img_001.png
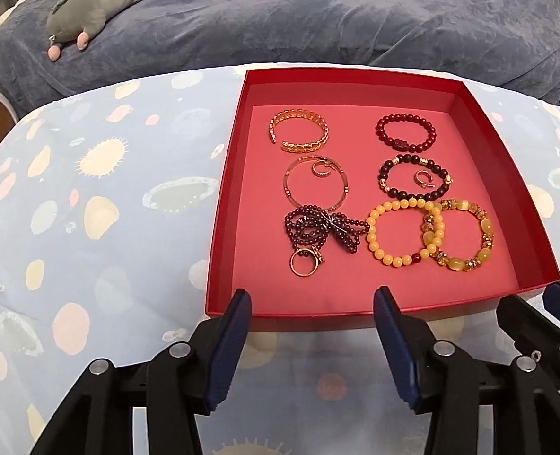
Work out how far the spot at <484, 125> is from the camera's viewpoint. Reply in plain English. Its depth is about 8.8 inches.
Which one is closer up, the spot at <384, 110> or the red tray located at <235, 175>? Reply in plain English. The red tray located at <235, 175>.
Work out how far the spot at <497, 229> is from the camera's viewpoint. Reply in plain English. Maybe 8.3 inches.
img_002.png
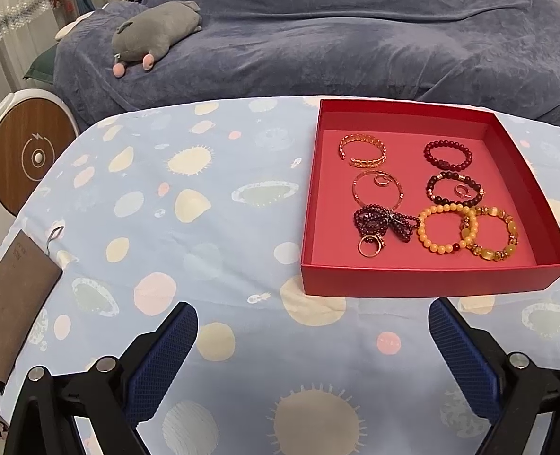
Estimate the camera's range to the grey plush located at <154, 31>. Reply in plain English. I'd estimate 31.3 inches.
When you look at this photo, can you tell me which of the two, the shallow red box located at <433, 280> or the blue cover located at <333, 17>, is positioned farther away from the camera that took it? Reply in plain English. The blue cover is the farther one.
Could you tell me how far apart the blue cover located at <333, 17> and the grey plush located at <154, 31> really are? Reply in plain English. Roughly 26.5 inches in a straight line.
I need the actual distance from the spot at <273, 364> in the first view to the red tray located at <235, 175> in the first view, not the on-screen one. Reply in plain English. That's roughly 5.6 inches.
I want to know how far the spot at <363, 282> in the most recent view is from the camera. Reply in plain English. I'd estimate 8.2 inches.
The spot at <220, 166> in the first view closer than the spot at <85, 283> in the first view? No.
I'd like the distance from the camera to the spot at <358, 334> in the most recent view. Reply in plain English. Estimated at 8.3 inches.
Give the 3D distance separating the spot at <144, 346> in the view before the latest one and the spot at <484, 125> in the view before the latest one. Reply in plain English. Approximately 14.1 inches.
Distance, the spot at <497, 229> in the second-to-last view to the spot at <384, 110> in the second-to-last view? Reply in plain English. 7.0 inches
